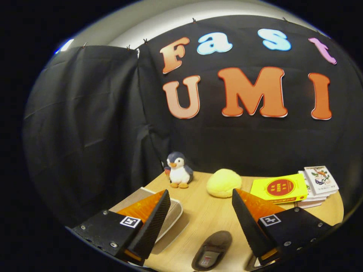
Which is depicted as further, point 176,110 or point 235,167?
point 176,110

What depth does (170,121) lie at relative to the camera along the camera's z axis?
1.007 meters

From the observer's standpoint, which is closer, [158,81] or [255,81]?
[255,81]

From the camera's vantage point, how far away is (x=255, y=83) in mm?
526

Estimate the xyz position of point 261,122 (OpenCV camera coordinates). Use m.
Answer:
(0.427, -0.089, 0.564)

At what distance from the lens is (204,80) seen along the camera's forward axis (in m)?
0.707

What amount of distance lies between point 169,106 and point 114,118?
0.472m

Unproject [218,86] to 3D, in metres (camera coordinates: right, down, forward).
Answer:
(0.210, -0.339, 0.664)

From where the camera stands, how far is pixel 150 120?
1.109 metres

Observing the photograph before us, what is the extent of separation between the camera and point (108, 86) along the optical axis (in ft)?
2.805

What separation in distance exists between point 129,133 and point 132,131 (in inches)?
1.32

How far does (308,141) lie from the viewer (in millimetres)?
409

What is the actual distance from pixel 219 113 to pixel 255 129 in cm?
23.6

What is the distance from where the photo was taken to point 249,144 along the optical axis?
2.087ft

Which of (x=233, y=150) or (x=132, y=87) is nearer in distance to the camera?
(x=233, y=150)

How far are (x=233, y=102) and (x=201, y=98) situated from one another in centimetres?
20.9

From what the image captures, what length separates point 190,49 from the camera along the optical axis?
0.698m
